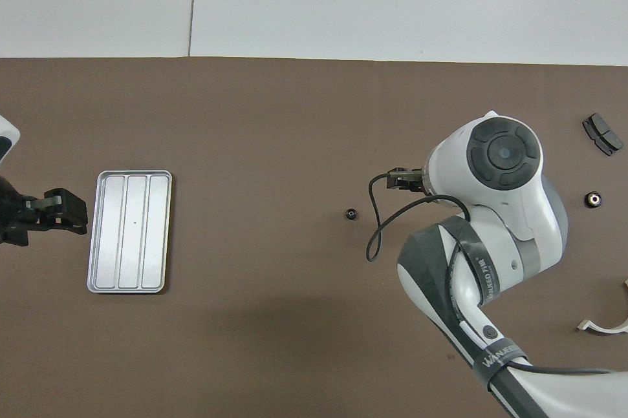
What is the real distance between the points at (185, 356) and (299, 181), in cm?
40.1
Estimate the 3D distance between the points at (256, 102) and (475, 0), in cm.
52.2
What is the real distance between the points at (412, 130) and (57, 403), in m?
0.855
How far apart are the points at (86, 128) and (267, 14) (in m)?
0.440
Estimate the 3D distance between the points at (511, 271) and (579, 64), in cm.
67.8
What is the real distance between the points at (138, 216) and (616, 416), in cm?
85.9
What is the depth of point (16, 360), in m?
0.831
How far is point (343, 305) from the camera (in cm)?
86.1
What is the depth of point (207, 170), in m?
0.892
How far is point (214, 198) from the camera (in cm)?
88.7
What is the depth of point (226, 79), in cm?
92.5
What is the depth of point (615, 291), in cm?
86.4
